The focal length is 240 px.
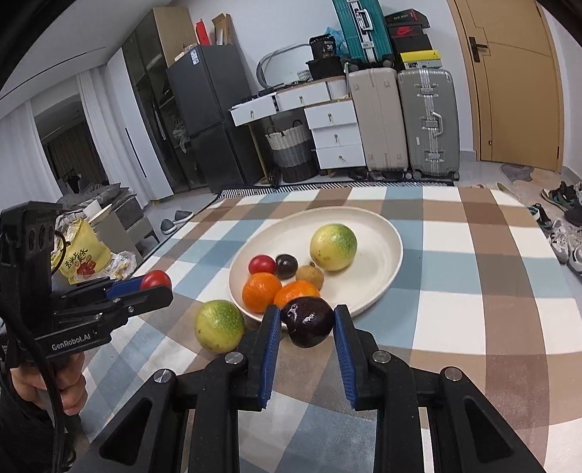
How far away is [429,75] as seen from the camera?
1.05m

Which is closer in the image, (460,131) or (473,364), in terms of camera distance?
(473,364)

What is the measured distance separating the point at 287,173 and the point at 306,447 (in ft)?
6.79

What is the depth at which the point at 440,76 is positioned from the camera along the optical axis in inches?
40.10

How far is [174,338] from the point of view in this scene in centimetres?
26.4

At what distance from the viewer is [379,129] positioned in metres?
1.47

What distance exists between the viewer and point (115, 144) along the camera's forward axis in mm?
2760

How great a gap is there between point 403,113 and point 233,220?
144.7 cm

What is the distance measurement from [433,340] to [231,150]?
2214 millimetres

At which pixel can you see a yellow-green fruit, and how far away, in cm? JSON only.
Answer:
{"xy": [333, 247], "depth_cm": 25.6}

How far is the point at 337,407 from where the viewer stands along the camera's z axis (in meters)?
0.15

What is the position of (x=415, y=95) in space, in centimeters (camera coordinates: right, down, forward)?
(77.1, -92.6, 118.9)

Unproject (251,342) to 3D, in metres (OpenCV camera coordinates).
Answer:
(-0.017, 0.044, 0.091)

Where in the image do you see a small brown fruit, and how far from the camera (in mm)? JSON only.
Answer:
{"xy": [309, 275], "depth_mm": 248}

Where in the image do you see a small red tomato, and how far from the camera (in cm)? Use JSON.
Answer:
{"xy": [261, 265], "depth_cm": 29.3}

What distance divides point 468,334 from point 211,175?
2.57 m

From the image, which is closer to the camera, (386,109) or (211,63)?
(386,109)

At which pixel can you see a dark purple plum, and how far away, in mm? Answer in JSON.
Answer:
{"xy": [307, 321], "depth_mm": 119}

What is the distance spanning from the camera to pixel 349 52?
1.31m

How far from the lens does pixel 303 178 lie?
81.16 inches
